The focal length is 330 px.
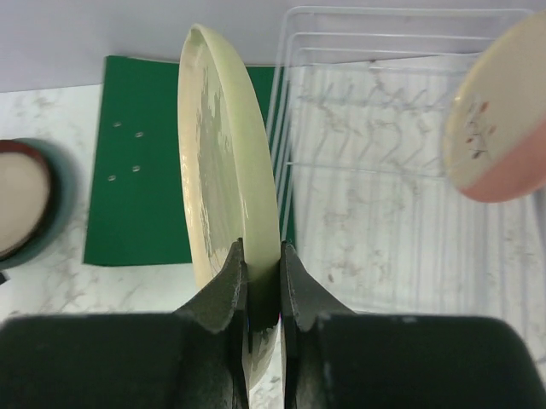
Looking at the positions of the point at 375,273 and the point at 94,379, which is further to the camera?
the point at 375,273

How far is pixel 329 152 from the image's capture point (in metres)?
0.506

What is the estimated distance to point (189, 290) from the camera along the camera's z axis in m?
0.480

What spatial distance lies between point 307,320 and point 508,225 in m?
0.490

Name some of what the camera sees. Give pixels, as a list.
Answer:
- sprig plate (217,170)

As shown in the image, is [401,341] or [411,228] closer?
[401,341]

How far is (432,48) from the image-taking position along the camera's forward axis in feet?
1.681

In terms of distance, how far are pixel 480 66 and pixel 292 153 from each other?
0.271m

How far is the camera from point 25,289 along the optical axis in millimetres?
514

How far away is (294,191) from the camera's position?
49.6cm

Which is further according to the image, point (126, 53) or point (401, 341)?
point (126, 53)

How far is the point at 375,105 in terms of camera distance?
51.6 cm

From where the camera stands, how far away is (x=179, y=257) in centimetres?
44.6

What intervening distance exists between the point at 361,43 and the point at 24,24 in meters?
0.483

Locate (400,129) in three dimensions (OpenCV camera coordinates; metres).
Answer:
(0.195, -0.114, 0.501)

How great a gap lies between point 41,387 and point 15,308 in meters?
0.621

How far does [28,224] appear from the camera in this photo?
0.505m

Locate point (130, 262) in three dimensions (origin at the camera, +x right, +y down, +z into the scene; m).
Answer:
(-0.185, 0.074, 0.435)
